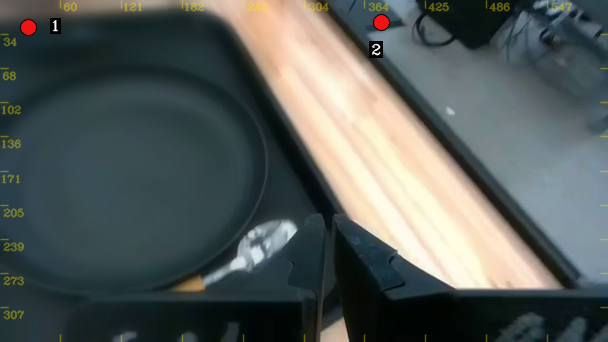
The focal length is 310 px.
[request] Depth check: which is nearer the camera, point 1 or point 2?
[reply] Looks like point 1.
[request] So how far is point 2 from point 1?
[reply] Roughly 2165 mm.
